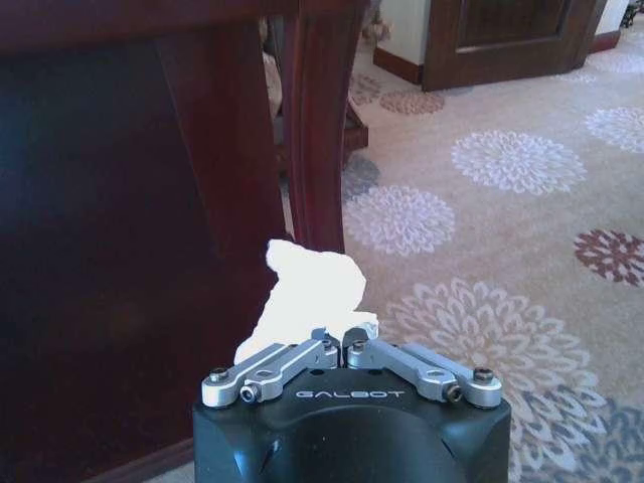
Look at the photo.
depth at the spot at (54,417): 66.9 centimetres
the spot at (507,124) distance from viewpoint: 157.9 centimetres
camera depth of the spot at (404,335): 85.4 centimetres
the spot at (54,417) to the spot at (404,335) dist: 67.2 centimetres
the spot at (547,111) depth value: 165.5 centimetres
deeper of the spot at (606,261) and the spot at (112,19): The spot at (606,261)
